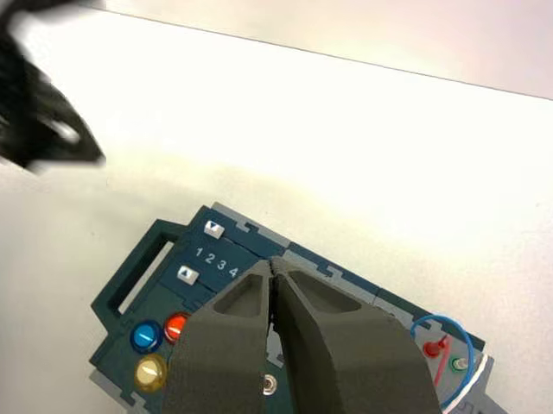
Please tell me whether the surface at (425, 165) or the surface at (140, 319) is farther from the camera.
The surface at (425, 165)
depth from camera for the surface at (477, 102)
22.4 inches
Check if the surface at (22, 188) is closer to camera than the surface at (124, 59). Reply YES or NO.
YES
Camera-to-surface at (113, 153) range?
22.2 inches
